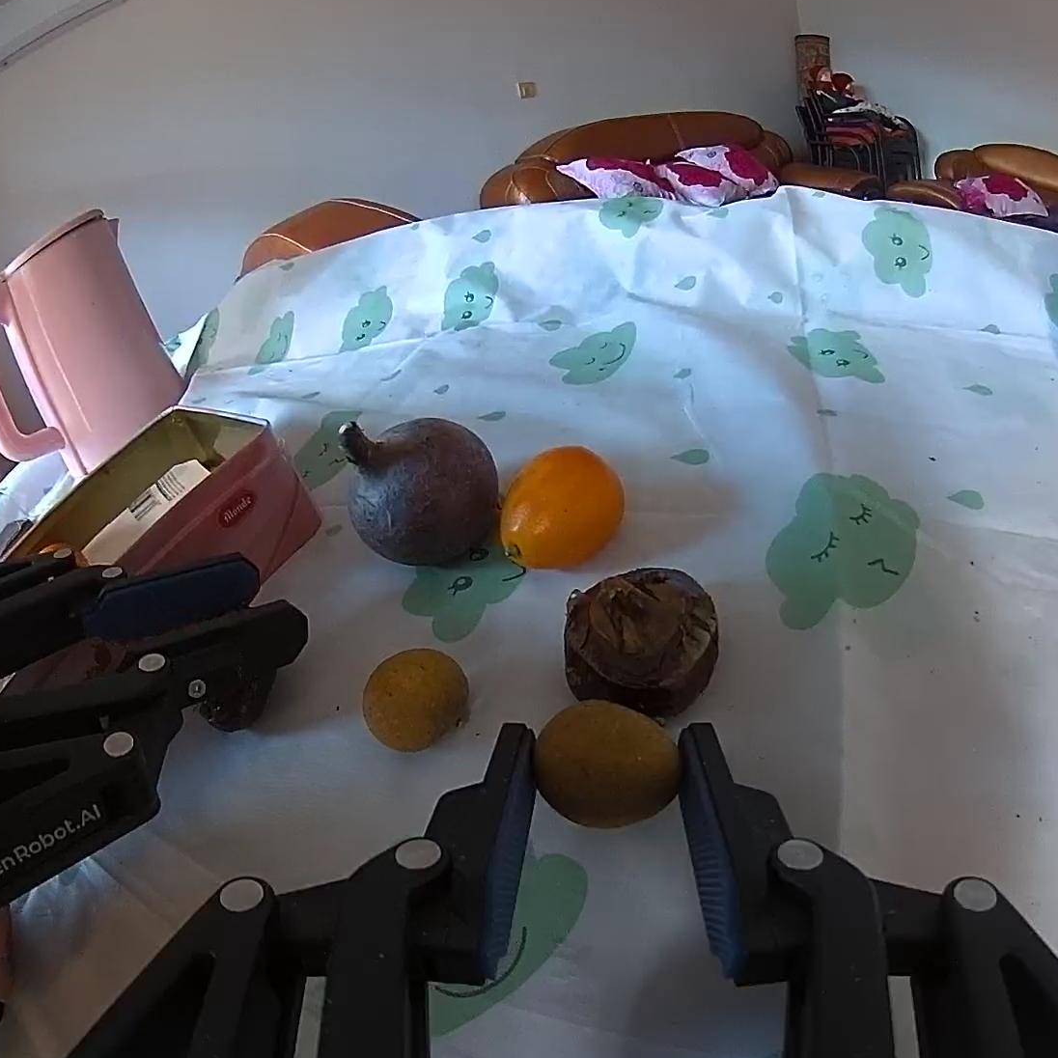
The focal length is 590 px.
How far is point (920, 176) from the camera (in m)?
2.849
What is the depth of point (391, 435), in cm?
17.1
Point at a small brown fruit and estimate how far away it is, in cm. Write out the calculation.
Location: (607, 766)
Opposite edges: (537, 739), (675, 794)
Apparent span = sqrt((675 - 537)^2 + (794 - 739)^2) = 149 px
Actual span ≈ 2.8 cm
Depth = focal length * actual span / apparent span = 590 * 2.8 / 149 = 11.1 cm
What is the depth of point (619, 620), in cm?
13.7
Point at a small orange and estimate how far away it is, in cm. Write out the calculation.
Location: (565, 505)
Opposite edges: (502, 506), (624, 506)
Apparent span = 624 - 502 = 122 px
Actual span ≈ 3.6 cm
Depth = focal length * actual span / apparent span = 590 * 3.6 / 122 = 17.4 cm
